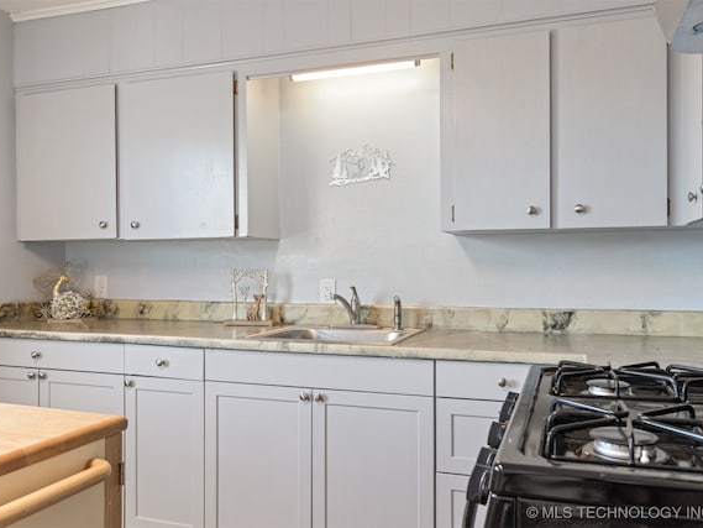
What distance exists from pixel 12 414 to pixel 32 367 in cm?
153

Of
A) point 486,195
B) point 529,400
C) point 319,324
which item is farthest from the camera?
point 319,324

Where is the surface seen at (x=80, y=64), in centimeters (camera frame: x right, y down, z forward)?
(-135, -99, 281)

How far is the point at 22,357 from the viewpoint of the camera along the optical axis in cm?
250

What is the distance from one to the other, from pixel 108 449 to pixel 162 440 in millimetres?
1218

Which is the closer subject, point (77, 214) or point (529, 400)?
point (529, 400)

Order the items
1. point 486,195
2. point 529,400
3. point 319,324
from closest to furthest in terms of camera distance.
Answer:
point 529,400
point 486,195
point 319,324

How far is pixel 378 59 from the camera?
7.65ft

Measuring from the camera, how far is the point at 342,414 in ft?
6.58

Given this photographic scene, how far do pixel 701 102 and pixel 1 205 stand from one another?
3.13 meters

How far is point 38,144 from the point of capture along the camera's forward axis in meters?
2.90

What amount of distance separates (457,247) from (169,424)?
4.70ft

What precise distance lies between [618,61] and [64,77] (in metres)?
2.55

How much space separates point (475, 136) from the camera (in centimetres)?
219

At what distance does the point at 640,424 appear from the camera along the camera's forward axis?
2.82 feet

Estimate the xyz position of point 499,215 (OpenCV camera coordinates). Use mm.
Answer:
(572, -186, 2164)

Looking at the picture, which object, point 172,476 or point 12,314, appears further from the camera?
point 12,314

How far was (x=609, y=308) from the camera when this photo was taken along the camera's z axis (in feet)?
7.65

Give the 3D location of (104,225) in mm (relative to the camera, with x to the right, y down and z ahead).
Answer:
(-1211, -188, 2772)

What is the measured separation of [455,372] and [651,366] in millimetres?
641

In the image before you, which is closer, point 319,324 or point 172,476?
point 172,476

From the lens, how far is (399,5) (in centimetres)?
230

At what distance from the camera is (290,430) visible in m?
2.08
